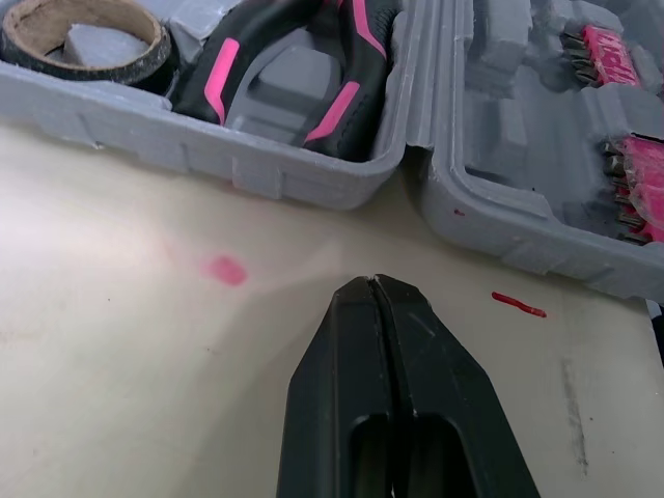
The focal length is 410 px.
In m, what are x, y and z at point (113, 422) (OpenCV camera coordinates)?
(-0.045, 0.036, 0.083)

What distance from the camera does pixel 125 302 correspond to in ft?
0.31

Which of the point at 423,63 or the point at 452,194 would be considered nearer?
the point at 452,194

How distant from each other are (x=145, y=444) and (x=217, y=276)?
0.04 m

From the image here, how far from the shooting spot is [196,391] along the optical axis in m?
0.09

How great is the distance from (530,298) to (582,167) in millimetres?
51

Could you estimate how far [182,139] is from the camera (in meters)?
0.10

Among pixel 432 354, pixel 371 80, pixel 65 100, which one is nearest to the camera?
pixel 432 354

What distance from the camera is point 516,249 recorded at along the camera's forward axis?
108mm

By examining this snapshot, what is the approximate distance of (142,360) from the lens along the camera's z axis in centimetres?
9.0

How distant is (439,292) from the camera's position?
113 mm

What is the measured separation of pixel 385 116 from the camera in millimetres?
116

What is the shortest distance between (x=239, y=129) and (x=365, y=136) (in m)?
0.04

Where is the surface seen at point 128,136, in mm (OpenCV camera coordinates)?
(-53, -28, 103)

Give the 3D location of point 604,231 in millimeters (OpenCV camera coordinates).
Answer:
(80, -5, 122)

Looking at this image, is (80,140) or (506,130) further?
(506,130)

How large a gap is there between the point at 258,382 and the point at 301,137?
0.226 ft

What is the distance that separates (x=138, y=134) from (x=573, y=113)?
0.15 metres

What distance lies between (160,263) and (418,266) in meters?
0.07

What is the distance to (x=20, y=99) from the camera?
0.327ft

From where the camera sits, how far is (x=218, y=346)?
0.310ft

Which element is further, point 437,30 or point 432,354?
point 437,30

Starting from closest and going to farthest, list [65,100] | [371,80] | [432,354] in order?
[432,354] → [65,100] → [371,80]
